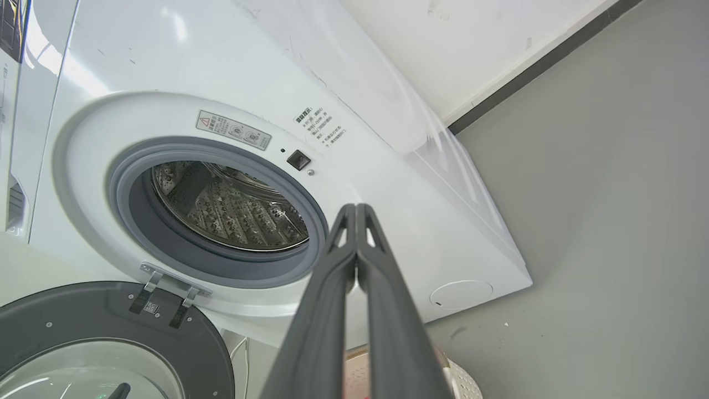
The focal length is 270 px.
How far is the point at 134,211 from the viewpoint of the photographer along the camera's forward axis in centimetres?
43.4

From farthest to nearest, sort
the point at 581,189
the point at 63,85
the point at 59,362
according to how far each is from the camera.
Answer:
the point at 581,189, the point at 59,362, the point at 63,85

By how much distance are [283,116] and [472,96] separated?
0.78m

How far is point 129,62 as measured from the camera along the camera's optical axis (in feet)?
0.83

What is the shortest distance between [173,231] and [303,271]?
10.78 inches

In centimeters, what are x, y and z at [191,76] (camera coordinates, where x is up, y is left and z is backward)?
(11.7, 15.6, -25.9)

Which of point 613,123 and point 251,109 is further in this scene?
point 613,123

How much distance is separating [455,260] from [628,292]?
270mm

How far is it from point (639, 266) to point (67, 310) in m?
0.93

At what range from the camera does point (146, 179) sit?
0.45m

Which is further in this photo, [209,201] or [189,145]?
[209,201]

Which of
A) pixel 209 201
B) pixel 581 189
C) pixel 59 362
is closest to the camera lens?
pixel 59 362

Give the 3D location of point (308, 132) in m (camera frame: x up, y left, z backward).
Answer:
(0.070, 0.047, -0.294)

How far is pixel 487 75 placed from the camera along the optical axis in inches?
32.12

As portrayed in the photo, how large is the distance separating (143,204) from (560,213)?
791 mm

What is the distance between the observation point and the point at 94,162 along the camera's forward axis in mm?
357

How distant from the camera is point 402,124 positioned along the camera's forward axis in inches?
15.93

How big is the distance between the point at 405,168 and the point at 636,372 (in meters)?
0.43

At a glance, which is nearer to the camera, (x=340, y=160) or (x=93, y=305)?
(x=340, y=160)

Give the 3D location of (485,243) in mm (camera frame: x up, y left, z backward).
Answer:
(-71, -203, -412)

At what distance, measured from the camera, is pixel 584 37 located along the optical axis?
28.35 inches

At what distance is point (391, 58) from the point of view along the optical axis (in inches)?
31.56

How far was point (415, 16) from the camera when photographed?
72.5cm
